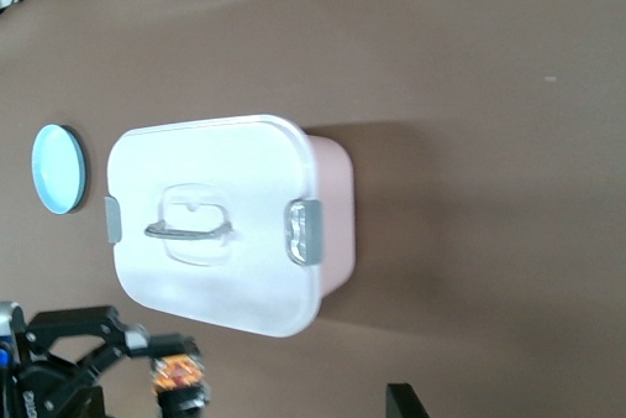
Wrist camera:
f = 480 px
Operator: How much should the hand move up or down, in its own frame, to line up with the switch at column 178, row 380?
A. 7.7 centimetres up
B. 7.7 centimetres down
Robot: B.
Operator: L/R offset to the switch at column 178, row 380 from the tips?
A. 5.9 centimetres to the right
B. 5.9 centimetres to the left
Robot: B.
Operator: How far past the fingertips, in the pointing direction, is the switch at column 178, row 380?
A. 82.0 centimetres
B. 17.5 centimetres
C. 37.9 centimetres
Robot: B.
